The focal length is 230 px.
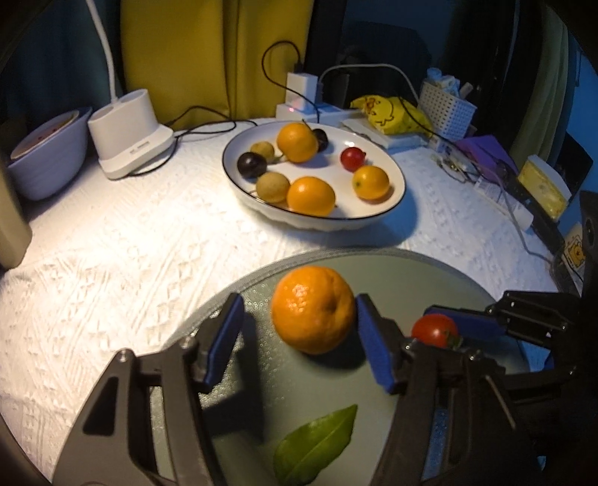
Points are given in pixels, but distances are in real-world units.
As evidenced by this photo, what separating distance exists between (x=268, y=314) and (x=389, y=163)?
197 millimetres

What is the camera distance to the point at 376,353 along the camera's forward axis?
0.266 feet

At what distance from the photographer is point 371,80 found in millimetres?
306

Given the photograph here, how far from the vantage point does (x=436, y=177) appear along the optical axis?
0.916ft

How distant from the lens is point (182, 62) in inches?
8.01

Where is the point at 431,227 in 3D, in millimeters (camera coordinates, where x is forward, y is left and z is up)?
(207, -138, 15)

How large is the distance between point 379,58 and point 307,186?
0.500 meters

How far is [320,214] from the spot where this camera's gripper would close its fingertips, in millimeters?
69

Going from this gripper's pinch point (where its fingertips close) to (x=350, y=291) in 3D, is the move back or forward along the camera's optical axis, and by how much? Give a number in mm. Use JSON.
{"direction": "back", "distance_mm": 20}

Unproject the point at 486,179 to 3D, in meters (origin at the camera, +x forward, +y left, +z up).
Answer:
(0.273, -0.316, 0.104)

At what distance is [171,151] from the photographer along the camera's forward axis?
24.1 centimetres

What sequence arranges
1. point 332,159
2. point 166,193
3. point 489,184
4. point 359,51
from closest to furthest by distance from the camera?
point 166,193 → point 332,159 → point 489,184 → point 359,51

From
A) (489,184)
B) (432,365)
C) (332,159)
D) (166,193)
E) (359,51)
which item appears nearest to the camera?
(432,365)

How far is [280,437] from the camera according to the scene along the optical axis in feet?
0.275

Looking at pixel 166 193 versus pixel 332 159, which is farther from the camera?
pixel 332 159

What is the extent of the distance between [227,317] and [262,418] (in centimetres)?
5.8

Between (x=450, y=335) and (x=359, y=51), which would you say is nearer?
(x=450, y=335)

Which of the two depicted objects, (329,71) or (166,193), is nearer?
(166,193)

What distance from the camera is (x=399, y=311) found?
0.140 m

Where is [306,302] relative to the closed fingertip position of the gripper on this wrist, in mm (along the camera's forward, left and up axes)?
(-34, -4, 9)

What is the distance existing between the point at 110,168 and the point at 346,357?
0.298m

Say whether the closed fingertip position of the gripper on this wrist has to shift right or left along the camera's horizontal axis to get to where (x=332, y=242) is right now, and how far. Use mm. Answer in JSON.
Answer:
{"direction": "right", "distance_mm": 28}

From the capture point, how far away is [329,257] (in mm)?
164

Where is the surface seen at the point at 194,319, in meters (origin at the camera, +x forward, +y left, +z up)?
(0.120, 0.061, -0.046)

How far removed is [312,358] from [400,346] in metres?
0.059

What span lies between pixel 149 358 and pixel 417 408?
3.73 inches

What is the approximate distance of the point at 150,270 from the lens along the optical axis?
0.449 ft
